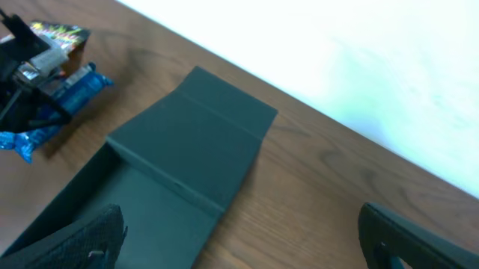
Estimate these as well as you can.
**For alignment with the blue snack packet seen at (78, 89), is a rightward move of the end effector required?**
No.

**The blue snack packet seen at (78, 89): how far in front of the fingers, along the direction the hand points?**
Around 0.333 m to go.

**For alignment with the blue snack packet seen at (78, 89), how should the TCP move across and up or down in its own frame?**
Move 0.274 m to the left and 0.031 m down.

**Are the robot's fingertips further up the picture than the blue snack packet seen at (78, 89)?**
No.

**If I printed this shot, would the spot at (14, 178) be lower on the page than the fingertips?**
No.

